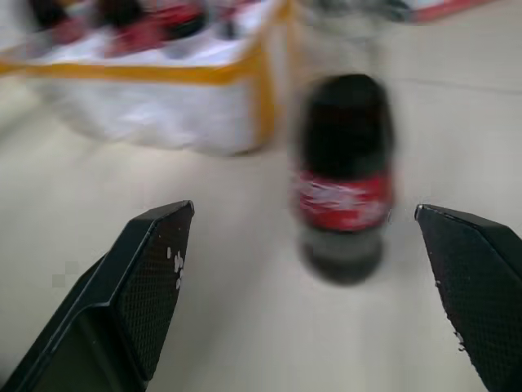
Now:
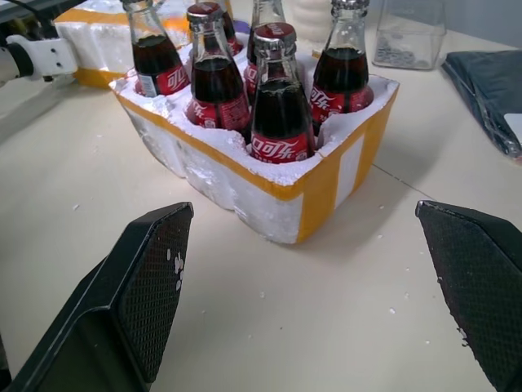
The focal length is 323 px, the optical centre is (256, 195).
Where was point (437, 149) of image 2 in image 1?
[339, 35]
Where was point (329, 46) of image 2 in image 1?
out of view
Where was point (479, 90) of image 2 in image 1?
out of view
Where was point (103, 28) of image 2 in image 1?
out of view
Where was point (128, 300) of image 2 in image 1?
on the gripper
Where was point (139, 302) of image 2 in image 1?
on the gripper
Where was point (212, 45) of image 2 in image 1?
out of view
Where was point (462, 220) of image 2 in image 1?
on the gripper
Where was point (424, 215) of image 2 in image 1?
on the gripper
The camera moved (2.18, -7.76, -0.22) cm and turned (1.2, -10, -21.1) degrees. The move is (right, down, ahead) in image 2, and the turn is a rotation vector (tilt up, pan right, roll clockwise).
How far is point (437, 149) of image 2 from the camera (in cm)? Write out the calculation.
Match in image 1: (339, 35)
Lens distortion: small
Corrected for the turn = (339, 35) rotated by (-1.2, 10, 21.1) degrees = (457, 85)
Parallax in y = 85 - 149 = -64 px
Pixels from centre = 85 - 195 = -110 px
Depth = (focal length * move down - pixels from centre * move ahead) / parallax = (323 * (-7.76) - (-110) * (-0.22)) / (-64) = (-2506.48 - 24.2) / (-64) = -2530.68 / (-64) = 39.5 cm
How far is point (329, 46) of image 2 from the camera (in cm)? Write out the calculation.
Match in image 1: out of view, so can't triangulate
Depth ≈ 26.7 cm
